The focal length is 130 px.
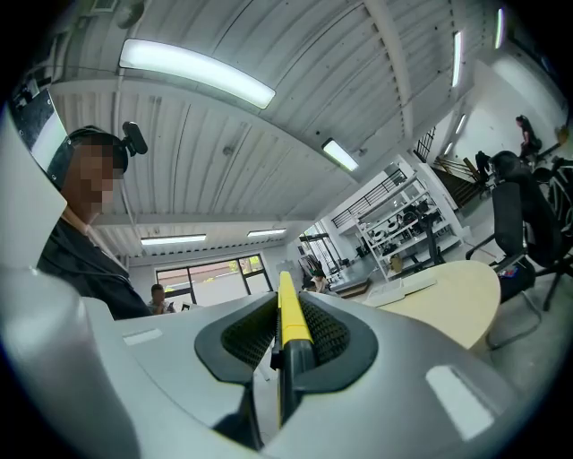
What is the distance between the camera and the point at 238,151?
5.441 ft

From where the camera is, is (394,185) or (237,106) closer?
(237,106)

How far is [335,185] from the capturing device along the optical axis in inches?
142.09

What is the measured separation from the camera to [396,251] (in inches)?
106.26

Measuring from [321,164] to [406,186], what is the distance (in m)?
2.34

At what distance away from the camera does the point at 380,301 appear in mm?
819

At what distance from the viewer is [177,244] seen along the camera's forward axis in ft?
9.72

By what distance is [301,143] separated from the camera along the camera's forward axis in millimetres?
1715

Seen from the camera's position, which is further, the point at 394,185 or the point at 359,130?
the point at 394,185

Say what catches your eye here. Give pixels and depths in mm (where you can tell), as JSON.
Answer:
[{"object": "white box", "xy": [407, 286], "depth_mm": 732}, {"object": "utility knife", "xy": [291, 320]}]

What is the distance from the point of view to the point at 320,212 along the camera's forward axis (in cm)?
479.6

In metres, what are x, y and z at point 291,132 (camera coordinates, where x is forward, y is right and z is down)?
(1.706, 0.049, -1.391)

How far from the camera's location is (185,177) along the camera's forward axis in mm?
1597

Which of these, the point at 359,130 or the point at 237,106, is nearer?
the point at 237,106

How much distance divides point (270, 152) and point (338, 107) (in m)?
1.25

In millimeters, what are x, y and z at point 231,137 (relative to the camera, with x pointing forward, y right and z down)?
(1436, -707, -1143)

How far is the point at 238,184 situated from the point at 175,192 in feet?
3.43

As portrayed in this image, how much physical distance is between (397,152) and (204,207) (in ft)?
16.05
